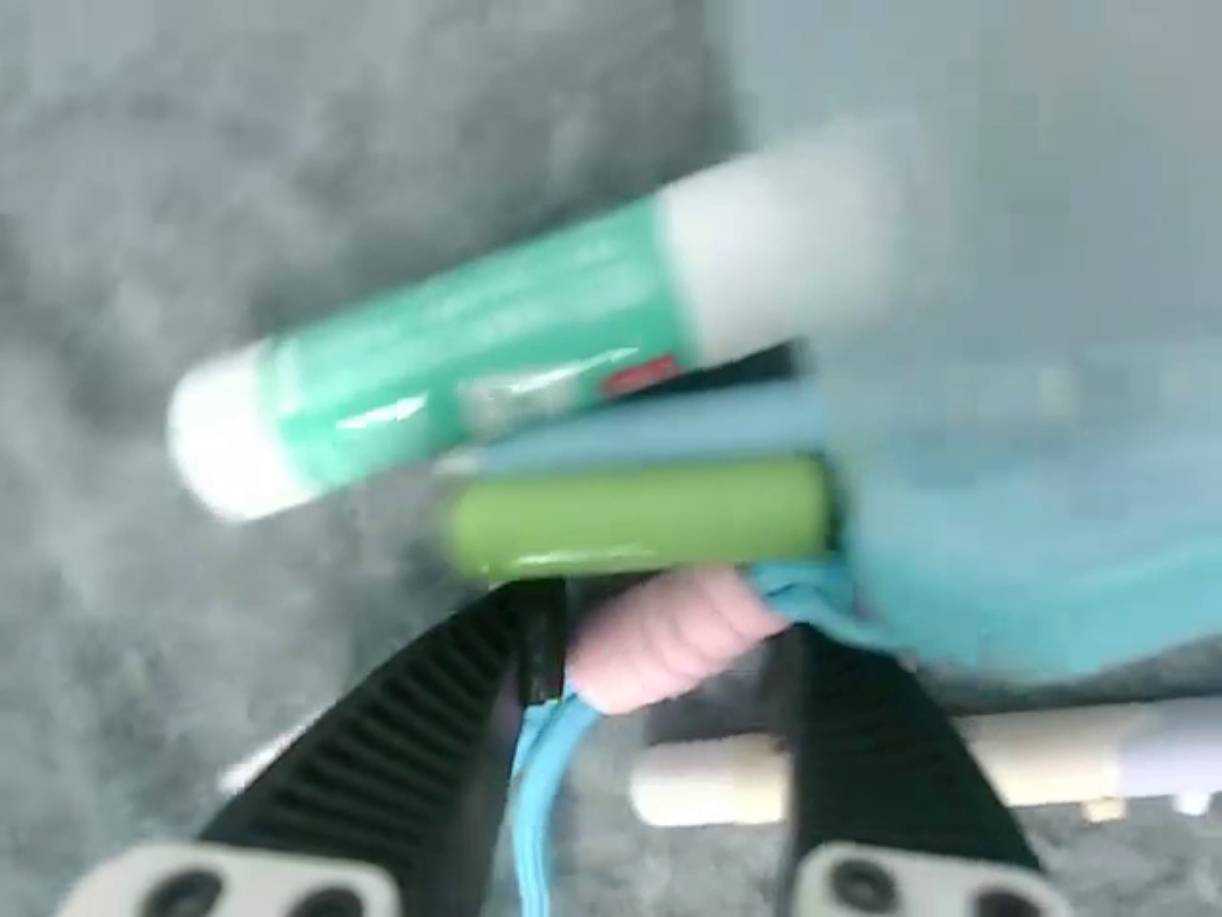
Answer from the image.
How wide is the pink rounded stick near (669, 633) where the fingers would close on it? -> 16 mm.
Need the farther of the green-and-white glue stick near (518, 344) and the white pen near (1047, 757) from the camera. -> The white pen.
What depth does the camera see the blue pen near (650, 436) at? -> 112 mm.
